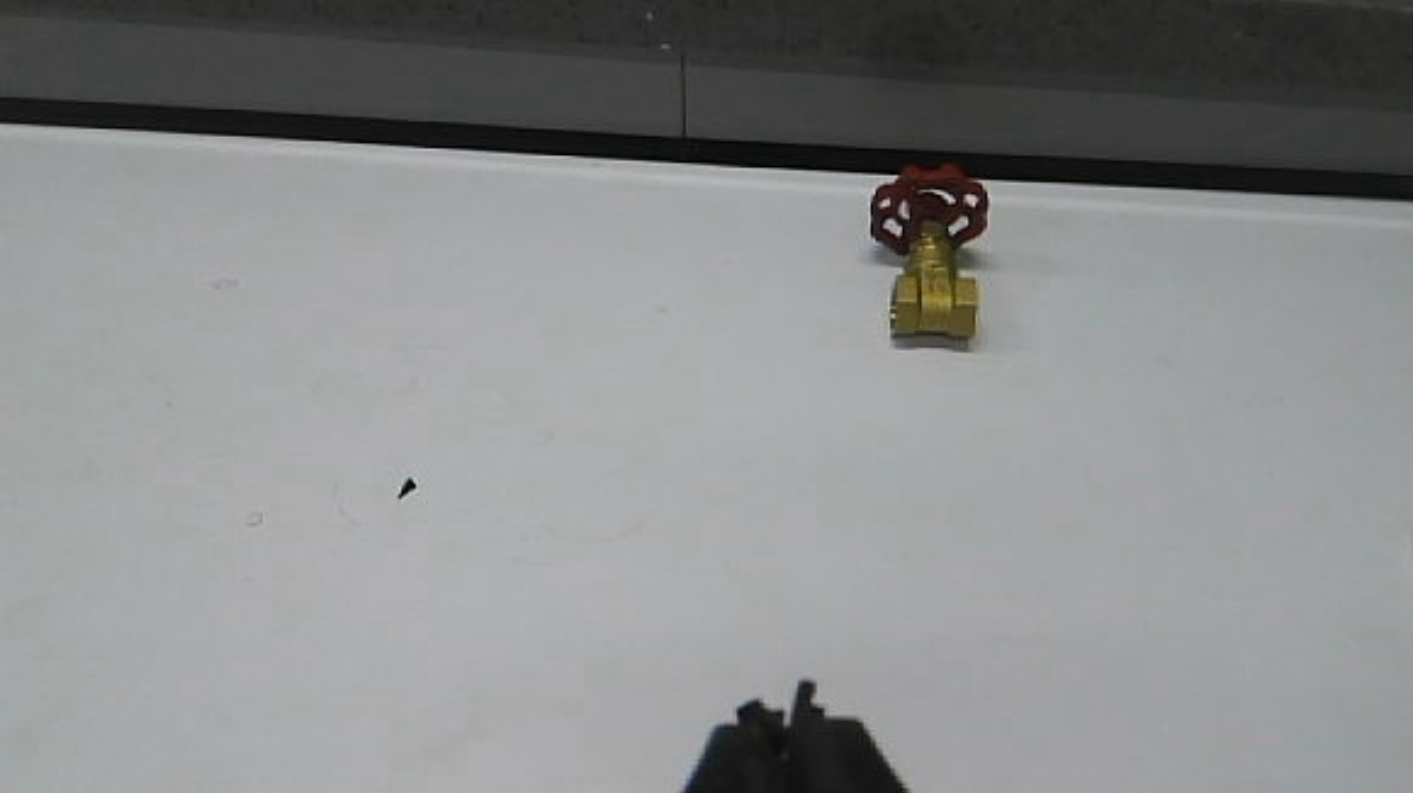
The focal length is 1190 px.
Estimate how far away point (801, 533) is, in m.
0.42
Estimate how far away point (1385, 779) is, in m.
0.37
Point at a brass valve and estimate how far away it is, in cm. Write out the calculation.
Location: (932, 210)
Opposite edges: (921, 331), (932, 168)
Apparent size = √((932 − 921)² + (331 − 168)²) = 163 px
Actual size ≈ 7.0 cm
Depth = focal length × actual size / apparent size = 1190 × 7.0 / 163 = 51.1 cm
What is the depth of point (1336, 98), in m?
0.55
